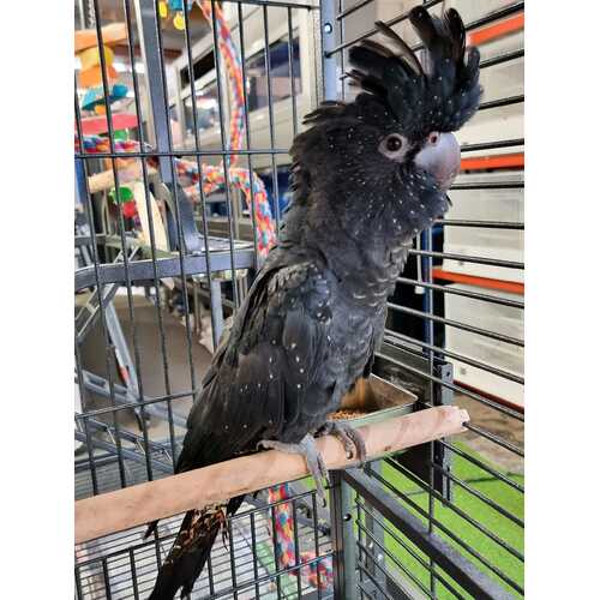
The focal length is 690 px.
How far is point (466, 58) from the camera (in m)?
0.546
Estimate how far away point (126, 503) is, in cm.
52.5
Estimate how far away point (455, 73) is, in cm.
54.2
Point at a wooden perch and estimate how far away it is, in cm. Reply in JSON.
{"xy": [251, 474], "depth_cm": 57.1}
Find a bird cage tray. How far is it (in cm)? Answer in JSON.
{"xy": [375, 402], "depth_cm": 76.8}
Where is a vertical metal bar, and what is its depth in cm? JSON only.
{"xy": [100, 294], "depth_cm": 69.1}
